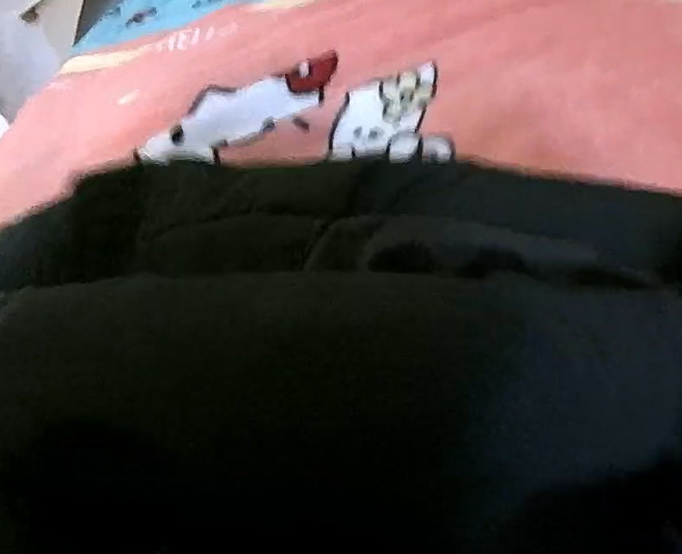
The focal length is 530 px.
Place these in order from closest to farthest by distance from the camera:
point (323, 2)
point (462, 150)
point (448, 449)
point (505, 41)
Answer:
point (448, 449)
point (462, 150)
point (505, 41)
point (323, 2)

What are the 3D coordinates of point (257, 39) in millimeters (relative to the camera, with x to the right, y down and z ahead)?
(-93, -247, 508)

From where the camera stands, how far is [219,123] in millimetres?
385

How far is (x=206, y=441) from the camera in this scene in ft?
0.317

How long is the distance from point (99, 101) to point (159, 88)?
0.382 ft

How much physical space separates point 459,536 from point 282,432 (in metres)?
0.039

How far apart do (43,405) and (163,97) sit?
1.440 ft

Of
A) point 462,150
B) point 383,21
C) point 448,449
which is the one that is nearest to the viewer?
point 448,449

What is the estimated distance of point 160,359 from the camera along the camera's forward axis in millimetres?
103

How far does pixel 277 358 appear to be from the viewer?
9.9cm

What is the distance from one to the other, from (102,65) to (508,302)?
77.8cm

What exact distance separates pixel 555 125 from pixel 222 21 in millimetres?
492

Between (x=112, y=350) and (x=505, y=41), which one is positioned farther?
(x=505, y=41)

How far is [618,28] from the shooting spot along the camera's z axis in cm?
34.0

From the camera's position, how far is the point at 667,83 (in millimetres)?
280

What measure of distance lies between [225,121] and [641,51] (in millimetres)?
305

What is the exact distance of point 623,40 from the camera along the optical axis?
32.7 centimetres

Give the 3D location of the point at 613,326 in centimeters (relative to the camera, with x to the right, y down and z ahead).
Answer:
(5.2, 0.8, 9.2)

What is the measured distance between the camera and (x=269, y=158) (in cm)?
33.8

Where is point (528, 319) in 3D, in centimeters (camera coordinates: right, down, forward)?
(3.5, 0.8, 9.4)

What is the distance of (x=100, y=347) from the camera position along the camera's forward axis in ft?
0.350

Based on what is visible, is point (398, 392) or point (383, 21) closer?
point (398, 392)

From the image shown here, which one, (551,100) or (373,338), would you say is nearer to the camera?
(373,338)
